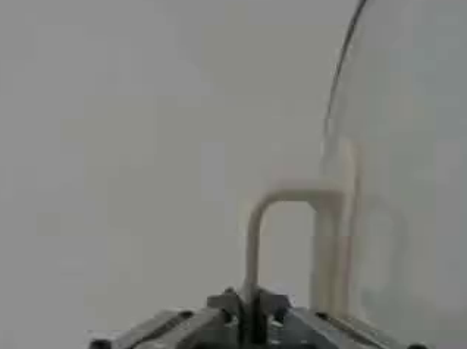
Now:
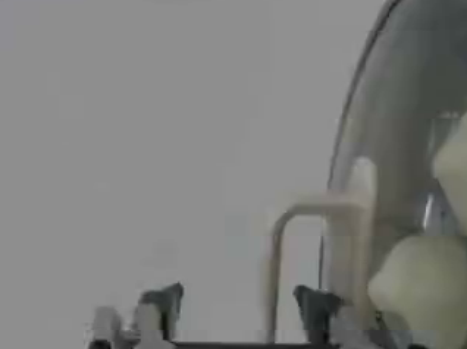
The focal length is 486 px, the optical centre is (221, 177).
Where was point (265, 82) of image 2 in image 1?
out of view
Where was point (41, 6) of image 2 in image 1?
out of view
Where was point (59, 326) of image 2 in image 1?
[161, 75]
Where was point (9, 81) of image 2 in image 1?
out of view
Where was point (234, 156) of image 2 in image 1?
out of view
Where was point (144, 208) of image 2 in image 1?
out of view
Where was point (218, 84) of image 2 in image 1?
out of view
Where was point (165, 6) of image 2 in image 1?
out of view
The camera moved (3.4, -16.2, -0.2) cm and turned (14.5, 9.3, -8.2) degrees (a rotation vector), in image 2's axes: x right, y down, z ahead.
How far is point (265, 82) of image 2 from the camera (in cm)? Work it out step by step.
Same point in image 1: out of view, so can't triangulate
Depth by eye ≈ 54.6 cm
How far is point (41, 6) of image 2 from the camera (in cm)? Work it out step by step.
Same point in image 1: out of view, so can't triangulate
Depth by eye ≈ 52.8 cm
